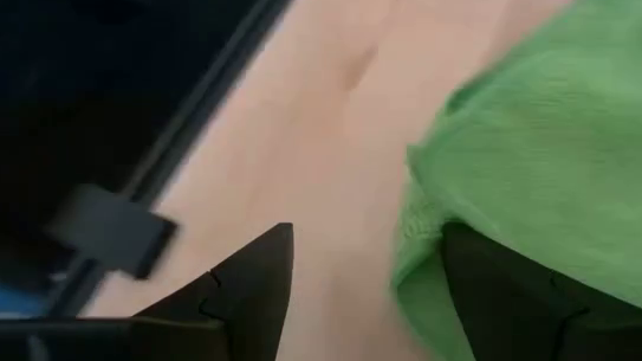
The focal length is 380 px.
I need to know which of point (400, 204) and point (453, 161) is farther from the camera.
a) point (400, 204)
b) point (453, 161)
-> a
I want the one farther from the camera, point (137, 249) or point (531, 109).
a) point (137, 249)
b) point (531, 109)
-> a
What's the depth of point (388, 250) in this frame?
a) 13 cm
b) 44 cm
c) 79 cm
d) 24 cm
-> a
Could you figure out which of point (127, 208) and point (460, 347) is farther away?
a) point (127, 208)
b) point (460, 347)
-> a
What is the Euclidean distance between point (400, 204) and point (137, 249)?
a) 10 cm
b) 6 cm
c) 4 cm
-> a
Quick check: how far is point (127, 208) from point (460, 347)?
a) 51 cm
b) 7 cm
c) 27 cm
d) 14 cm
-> d
